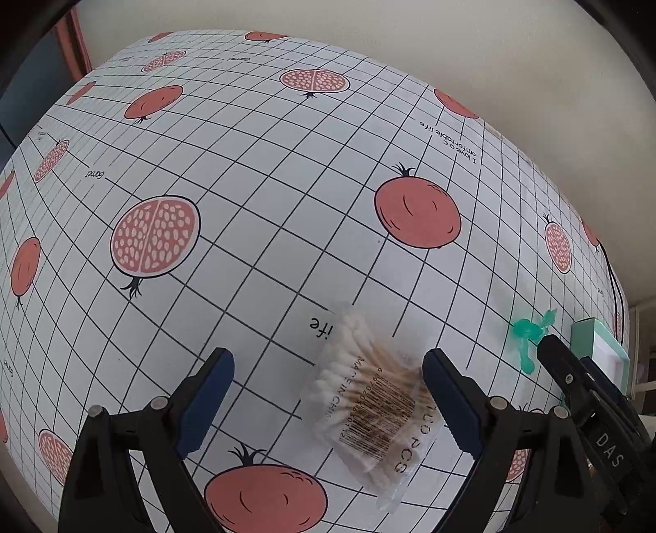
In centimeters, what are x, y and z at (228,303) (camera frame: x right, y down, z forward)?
(-5.4, 1.2, 12.9)

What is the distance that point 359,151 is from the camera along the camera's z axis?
0.17 meters

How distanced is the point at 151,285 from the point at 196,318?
37 millimetres

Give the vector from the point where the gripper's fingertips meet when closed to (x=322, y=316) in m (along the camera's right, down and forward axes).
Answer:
(-0.002, -0.016, 0.004)

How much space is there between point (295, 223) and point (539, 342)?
0.713 feet

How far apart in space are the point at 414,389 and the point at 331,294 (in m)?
0.07

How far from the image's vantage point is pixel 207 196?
145mm

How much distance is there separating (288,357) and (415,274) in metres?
0.09

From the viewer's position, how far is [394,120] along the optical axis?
0.634ft

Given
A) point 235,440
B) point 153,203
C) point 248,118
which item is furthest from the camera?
point 248,118

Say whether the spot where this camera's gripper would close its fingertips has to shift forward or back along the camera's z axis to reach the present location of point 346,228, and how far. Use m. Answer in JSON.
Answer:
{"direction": "forward", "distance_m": 0.022}

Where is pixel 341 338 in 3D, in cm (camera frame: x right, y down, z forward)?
(0.8, 3.0, 13.2)

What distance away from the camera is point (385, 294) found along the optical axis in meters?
0.14

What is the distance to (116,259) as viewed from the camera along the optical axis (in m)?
0.12

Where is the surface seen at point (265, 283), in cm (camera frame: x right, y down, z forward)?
(-3.3, 0.1, 13.5)

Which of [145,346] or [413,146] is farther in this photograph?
[413,146]

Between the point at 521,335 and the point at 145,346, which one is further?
the point at 521,335

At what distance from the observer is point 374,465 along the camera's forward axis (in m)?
0.11

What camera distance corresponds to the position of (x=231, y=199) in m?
0.15

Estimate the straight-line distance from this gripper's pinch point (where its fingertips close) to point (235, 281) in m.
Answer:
0.06

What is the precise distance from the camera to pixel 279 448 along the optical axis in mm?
111

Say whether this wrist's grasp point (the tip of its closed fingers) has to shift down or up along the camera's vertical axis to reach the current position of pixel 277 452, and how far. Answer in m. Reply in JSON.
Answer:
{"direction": "down", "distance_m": 0.056}

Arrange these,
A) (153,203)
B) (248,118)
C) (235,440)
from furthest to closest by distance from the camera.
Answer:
(248,118), (153,203), (235,440)

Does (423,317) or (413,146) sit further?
(413,146)

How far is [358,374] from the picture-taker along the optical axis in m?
0.13

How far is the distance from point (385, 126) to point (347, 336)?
0.593 feet

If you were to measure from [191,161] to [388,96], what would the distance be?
0.674ft
